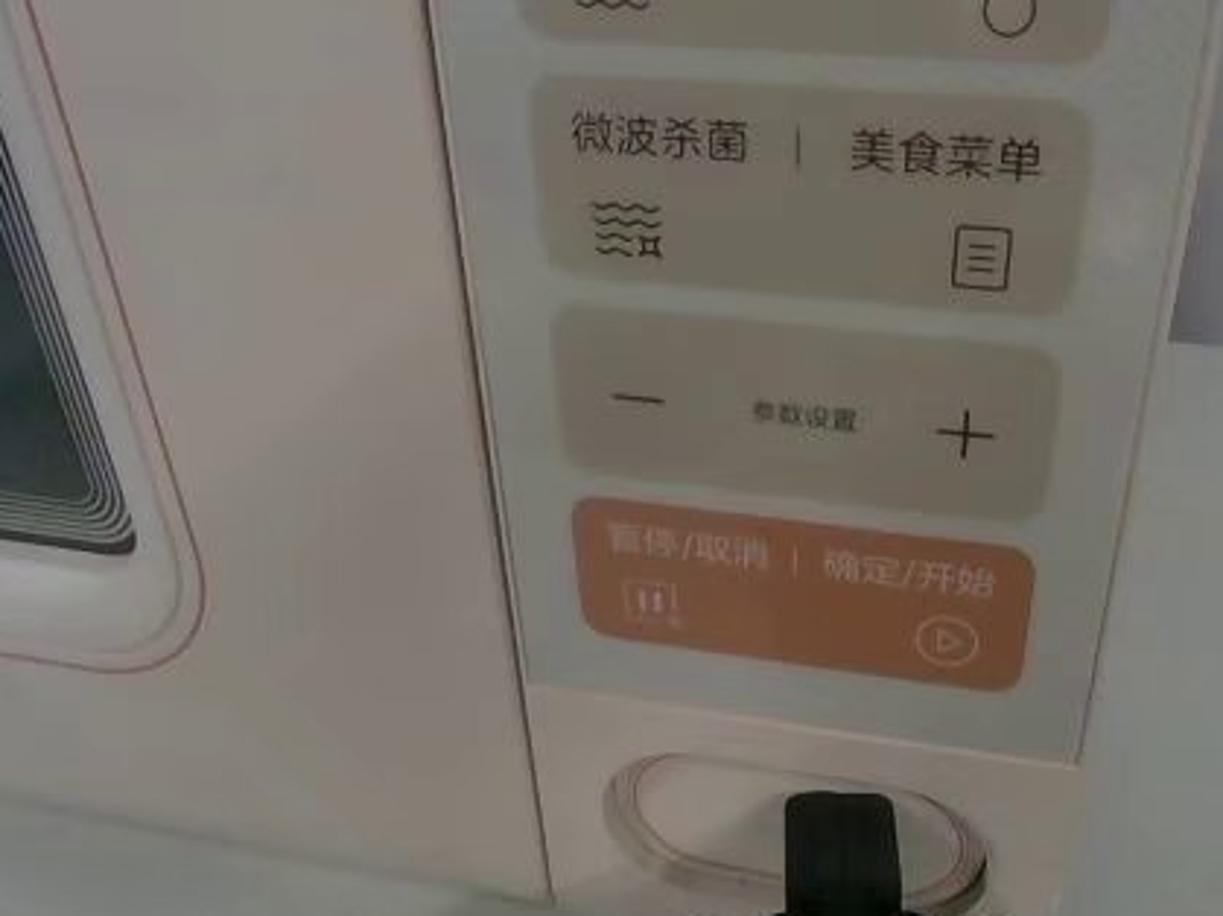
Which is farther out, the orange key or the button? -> the button
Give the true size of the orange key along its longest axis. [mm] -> 59 millimeters
